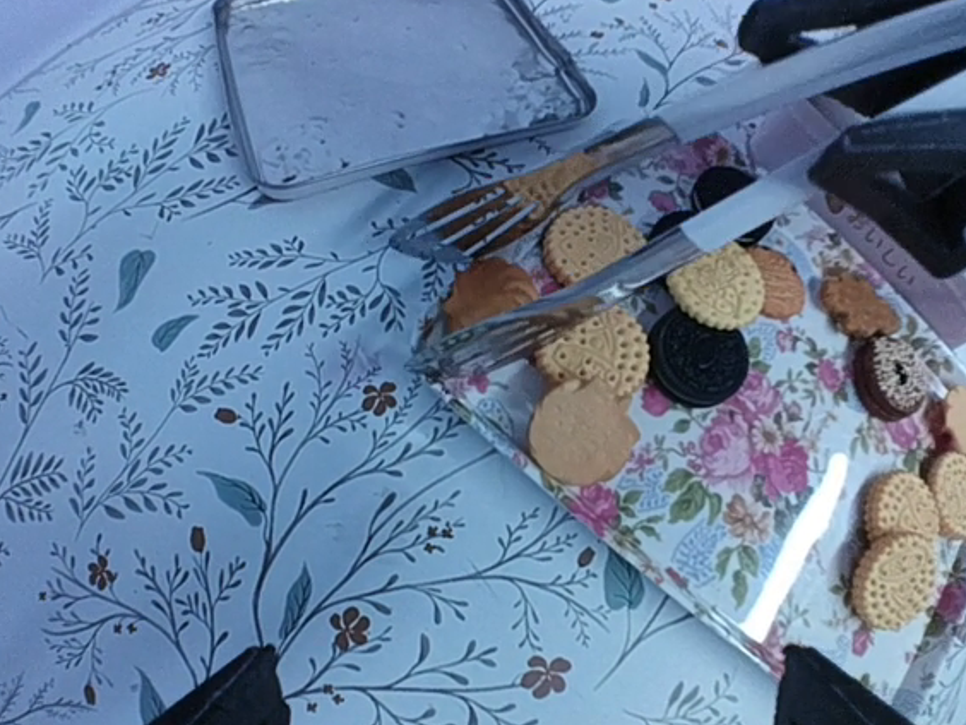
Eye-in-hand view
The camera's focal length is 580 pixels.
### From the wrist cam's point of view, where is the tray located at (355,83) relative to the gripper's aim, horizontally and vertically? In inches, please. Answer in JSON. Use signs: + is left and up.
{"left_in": 3.7, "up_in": 4.7}

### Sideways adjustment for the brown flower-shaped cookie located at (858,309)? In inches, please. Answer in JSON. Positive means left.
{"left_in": -6.8}

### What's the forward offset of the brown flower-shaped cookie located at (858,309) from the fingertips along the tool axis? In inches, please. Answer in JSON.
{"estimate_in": 8.0}

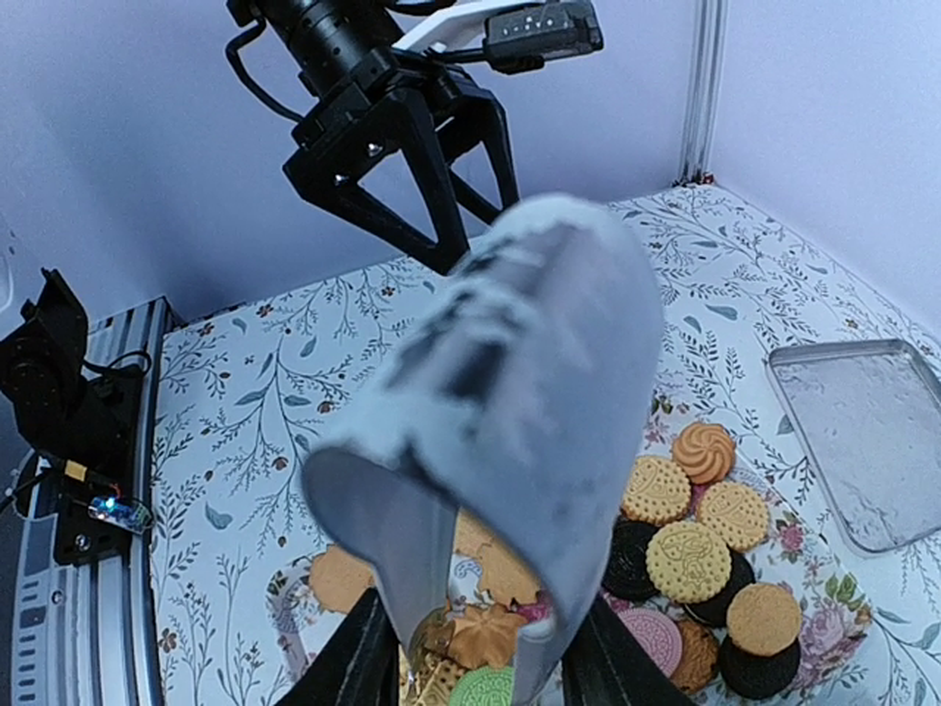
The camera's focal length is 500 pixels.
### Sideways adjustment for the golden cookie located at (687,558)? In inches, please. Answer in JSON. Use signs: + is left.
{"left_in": -4.4}

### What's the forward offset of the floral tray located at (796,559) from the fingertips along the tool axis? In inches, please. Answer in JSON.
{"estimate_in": 3.9}

